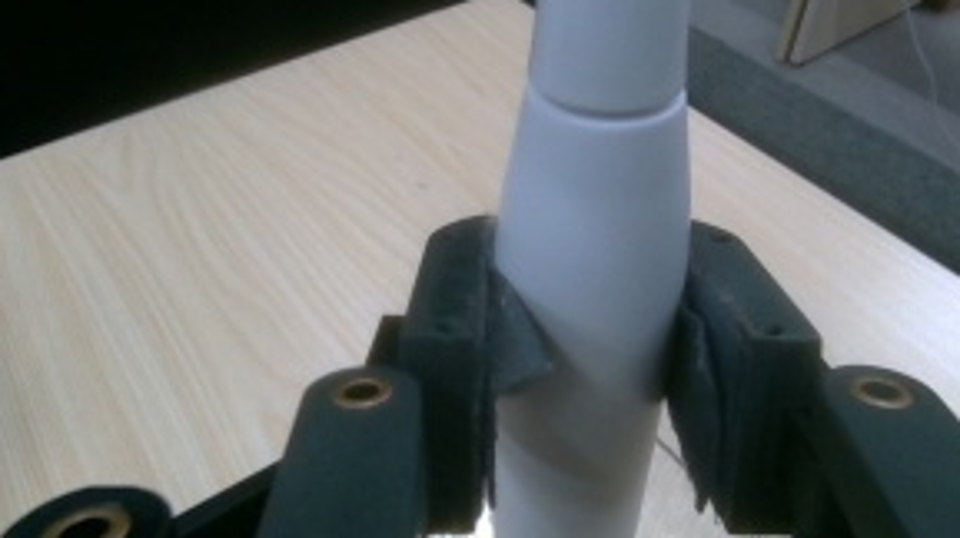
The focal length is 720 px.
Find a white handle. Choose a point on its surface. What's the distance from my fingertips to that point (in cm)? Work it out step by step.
Where the fingertips would meet: at (567, 267), depth ~ 11.2 cm
White handle: at (589, 260), depth ~ 8.4 cm
Ahead = object depth - fingertip depth = 8.4 - 11.2 = -2.8 cm
Right of the fingertips ~ 0.0 cm
Down from the fingertips ~ -0.2 cm
Total distance = sqrt(ahead**2 + right**2 + down**2) = sqrt((-2.8)**2 + 0.0**2 + (-0.2)**2) = 2.8 cm
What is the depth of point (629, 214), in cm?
8.2
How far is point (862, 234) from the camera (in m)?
0.44
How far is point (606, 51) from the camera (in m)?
0.07
